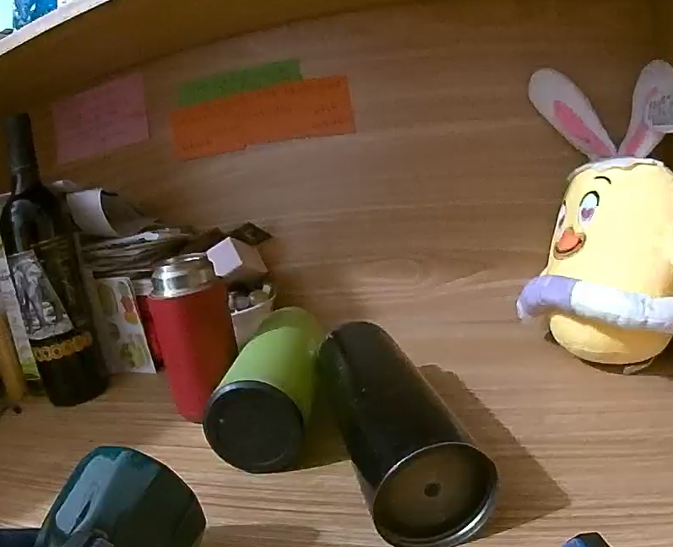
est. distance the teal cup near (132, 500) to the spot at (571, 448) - 26.1 centimeters
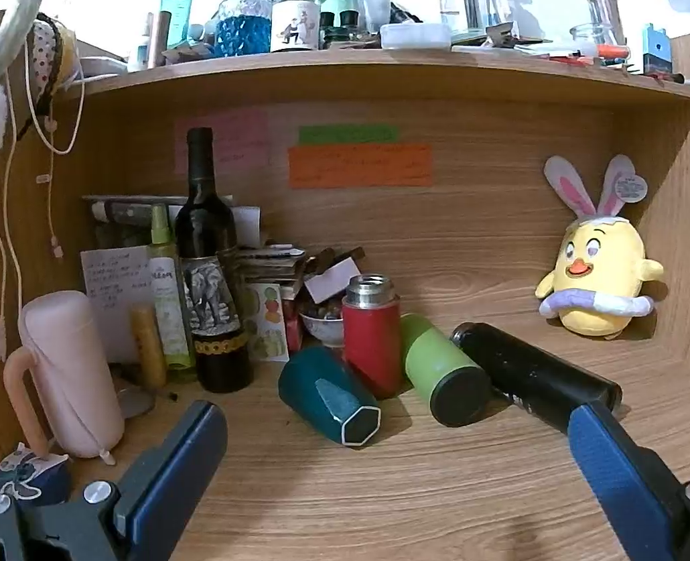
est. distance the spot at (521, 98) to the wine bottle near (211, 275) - 46.9 centimeters
